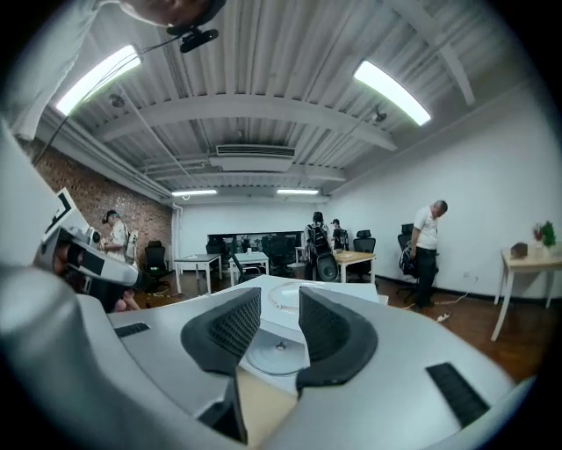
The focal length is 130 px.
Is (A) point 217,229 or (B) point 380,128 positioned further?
(A) point 217,229

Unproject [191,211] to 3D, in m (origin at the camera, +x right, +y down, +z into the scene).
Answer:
(-3.074, -0.437, 4.072)

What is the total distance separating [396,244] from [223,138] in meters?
3.815

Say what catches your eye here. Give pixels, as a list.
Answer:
- turntable plate [277,346]

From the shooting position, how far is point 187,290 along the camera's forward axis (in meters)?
2.468

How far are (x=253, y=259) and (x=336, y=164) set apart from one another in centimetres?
303.7

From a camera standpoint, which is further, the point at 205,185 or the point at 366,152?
the point at 205,185

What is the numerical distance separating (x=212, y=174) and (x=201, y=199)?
1.472m

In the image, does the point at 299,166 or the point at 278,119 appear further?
the point at 299,166

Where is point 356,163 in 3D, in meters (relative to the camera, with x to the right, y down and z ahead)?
(1.882, -1.491, 2.864)

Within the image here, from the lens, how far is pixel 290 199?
4.173m

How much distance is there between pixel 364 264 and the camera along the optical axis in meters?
2.191

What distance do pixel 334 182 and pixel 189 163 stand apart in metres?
3.765

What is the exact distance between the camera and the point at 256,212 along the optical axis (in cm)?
441.0

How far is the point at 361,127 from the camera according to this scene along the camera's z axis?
163.8 cm

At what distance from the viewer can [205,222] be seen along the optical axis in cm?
412.6

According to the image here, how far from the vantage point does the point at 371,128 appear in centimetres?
169.0

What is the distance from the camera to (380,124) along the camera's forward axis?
5.444 ft
